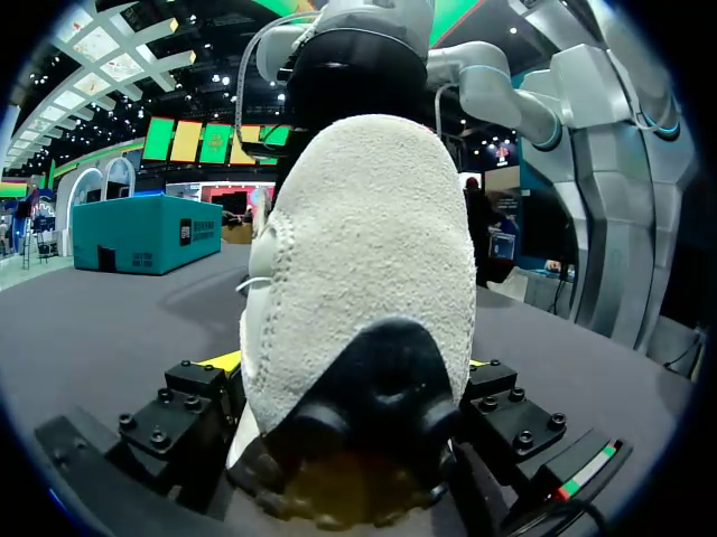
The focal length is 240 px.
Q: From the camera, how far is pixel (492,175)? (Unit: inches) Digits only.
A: 158.0
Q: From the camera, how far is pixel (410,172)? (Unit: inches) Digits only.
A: 2.4
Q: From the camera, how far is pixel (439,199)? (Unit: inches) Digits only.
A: 2.4
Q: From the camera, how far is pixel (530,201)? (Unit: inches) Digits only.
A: 37.2
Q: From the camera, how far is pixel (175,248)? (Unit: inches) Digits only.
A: 14.3
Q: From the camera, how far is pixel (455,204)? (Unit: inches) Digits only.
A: 2.4
